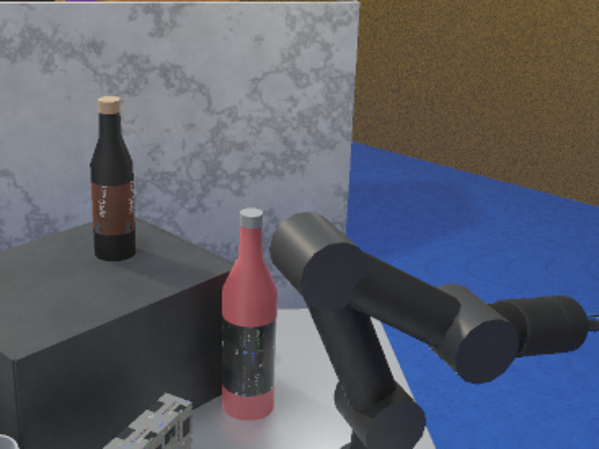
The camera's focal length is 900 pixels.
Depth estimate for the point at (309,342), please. The depth is 1.472 m.
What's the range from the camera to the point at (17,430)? About 1.060 m.
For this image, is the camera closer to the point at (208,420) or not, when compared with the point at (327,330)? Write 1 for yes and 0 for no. 0
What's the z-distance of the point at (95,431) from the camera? That's 1.151 m.
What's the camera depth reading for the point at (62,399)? Looks like 1.092 m.
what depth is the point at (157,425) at 1.099 m, roughly.
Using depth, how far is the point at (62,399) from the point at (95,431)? The distance is about 0.084 m.
